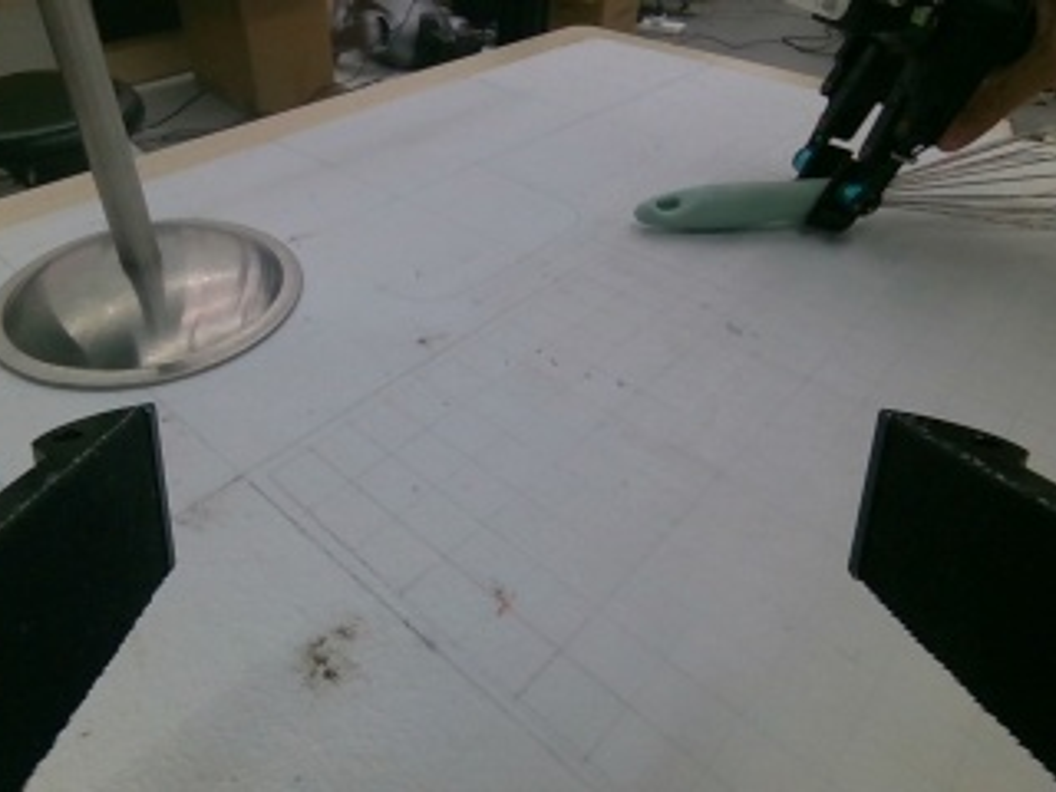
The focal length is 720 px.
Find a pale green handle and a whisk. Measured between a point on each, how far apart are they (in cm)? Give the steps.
Pale green handle: at (757, 206), depth ≈ 40.2 cm
Whisk: at (1037, 179), depth ≈ 47.1 cm
Difference in the image plane ≈ 22.2 cm
Depth difference = 47.1 - 40.2 = 6.9 cm
Distance = √(difference in the image plane² + depth difference²) = √(22.2² + 6.9²) = 23.2 cm
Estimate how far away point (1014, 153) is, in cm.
50.6
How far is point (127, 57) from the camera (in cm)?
239.2
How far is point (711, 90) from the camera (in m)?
0.604
